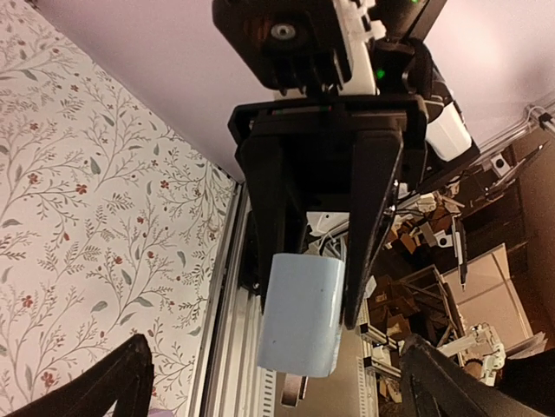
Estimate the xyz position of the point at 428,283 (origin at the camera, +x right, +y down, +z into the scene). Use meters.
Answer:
(1.890, 0.977, 3.217)

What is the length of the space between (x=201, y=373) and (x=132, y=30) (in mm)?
657

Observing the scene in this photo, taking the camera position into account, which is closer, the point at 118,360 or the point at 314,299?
the point at 118,360

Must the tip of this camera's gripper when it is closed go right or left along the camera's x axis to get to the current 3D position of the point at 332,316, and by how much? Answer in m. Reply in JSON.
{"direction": "right", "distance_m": 0.019}

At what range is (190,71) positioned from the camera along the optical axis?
570 mm

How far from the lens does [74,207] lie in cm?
34.0

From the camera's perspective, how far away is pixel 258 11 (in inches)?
2.82

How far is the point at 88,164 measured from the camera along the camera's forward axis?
38.7 cm

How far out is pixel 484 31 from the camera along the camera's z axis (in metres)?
0.45

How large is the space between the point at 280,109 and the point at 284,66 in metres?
0.05

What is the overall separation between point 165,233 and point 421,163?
0.41 metres

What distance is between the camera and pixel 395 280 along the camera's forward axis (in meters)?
3.34

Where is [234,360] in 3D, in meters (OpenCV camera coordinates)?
(-0.065, 0.251, 0.429)

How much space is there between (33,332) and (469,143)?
0.60 m

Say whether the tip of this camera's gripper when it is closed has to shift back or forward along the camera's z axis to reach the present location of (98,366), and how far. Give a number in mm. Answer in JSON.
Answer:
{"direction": "back", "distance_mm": 26}

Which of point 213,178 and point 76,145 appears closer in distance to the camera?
point 76,145

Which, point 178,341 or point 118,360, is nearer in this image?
point 118,360

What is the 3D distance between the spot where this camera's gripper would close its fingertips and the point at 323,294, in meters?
0.03

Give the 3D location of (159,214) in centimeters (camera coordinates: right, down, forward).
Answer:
(-19.1, 1.7, 46.1)

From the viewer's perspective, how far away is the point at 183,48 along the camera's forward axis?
535 mm

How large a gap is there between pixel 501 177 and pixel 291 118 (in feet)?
2.42

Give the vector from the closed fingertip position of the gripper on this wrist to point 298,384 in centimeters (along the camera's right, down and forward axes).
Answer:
(0.8, 1.2, 0.1)

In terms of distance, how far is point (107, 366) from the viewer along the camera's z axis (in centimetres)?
6.8

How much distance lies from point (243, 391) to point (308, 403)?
17.8 cm

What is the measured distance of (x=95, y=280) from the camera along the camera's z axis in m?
0.32

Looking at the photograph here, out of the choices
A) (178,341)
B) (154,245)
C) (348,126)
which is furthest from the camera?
(154,245)

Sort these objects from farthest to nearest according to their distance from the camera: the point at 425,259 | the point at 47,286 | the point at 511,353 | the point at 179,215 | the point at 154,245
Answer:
the point at 425,259 > the point at 511,353 > the point at 179,215 > the point at 154,245 > the point at 47,286
